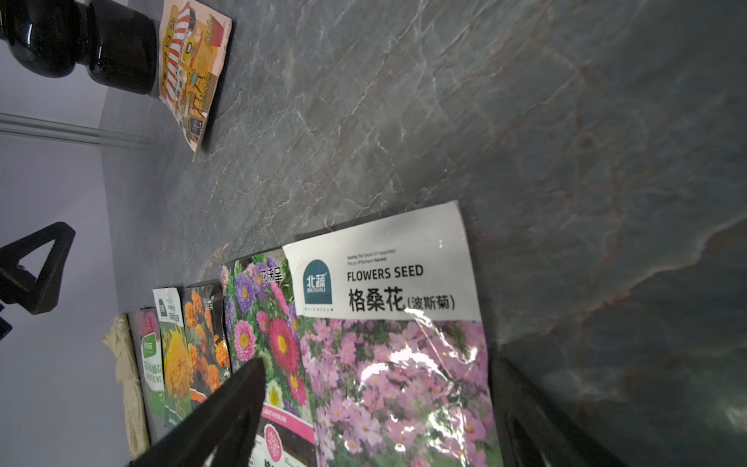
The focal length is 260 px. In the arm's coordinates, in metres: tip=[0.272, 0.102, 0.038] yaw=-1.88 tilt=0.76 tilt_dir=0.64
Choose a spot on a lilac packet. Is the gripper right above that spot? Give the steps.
Lilac packet: at (396, 323)
Where the gripper would land: (411, 349)
Gap right in the image ≈ -0.008 m
Gap up in the image ≈ 0.009 m
Image right, in the arm's axes = (cos(yaw), sin(yaw)) = (cos(-1.88), sin(-1.88)) = (-0.304, -0.953)
Image up, in the arm's axes = (-sin(yaw), cos(yaw)) = (0.953, -0.304)
Move = gap right × image right + gap up × image up = -0.008 × (-0.304, -0.953) + 0.009 × (0.953, -0.304) = (0.011, 0.005) m
New position = tip + move = (0.272, 0.102) + (0.011, 0.005) = (0.283, 0.107) m
Distance to move = √(0.011² + 0.005²) = 0.012 m
Lined up (within 0.02 m)? 0.012 < 0.02, so yes
